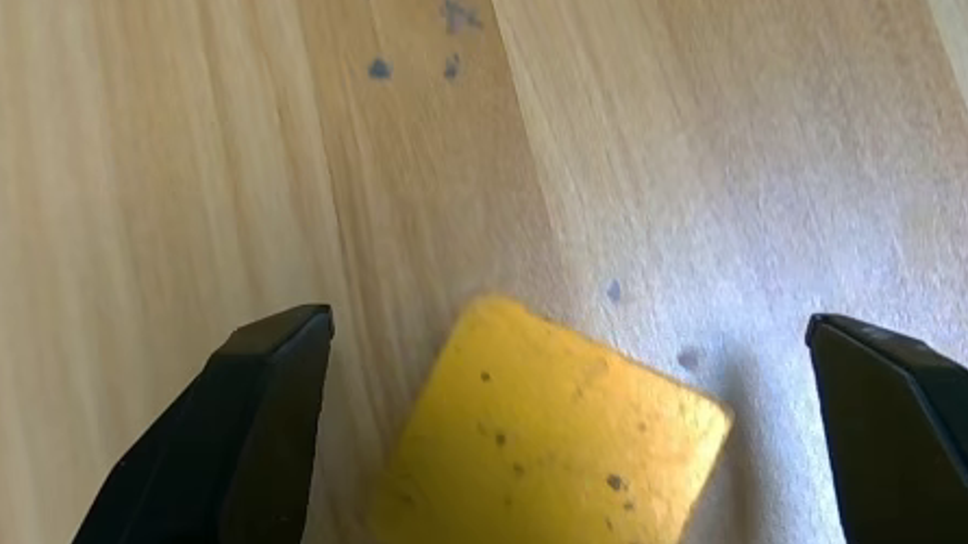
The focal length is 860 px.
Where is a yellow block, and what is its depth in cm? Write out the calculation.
Pixel: (551, 464)
Edges: (414, 412), (676, 541)
Span in pixels = √((676 − 414)² + (541 − 412)²) = 292 px
Physical span ≈ 3.9 cm
Distance from the camera = focal length × physical span / span in pixels = 860 × 3.9 / 292 = 11.5 cm
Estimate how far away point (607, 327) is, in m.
0.157
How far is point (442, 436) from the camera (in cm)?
11.7
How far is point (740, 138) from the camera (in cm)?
16.1
